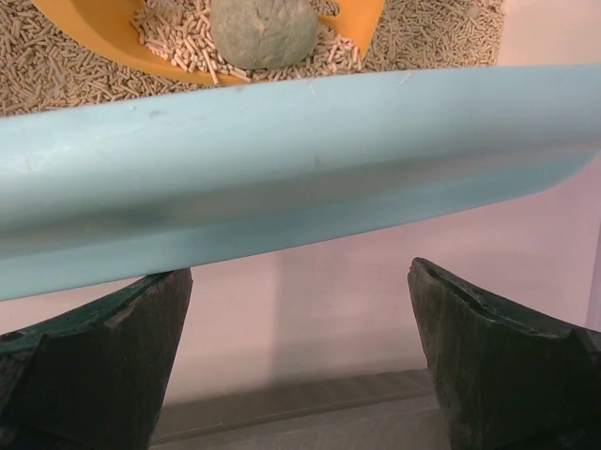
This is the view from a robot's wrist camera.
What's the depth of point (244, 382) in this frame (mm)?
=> 225 millimetres
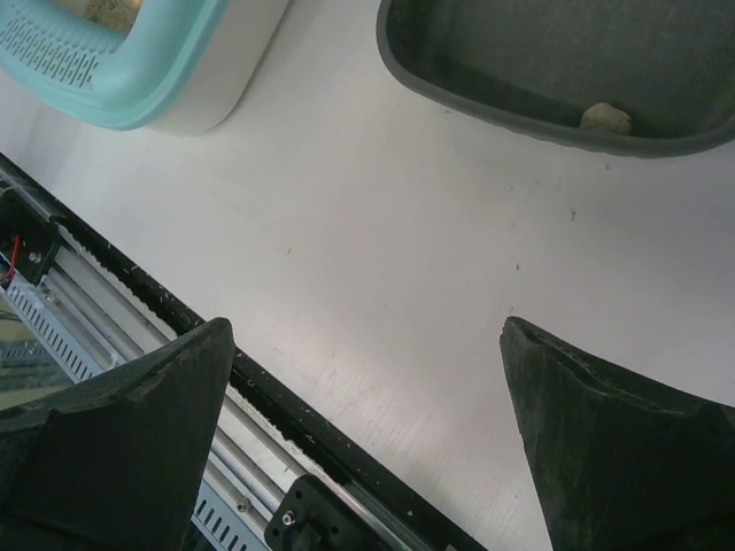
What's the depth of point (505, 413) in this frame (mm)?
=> 320 millimetres
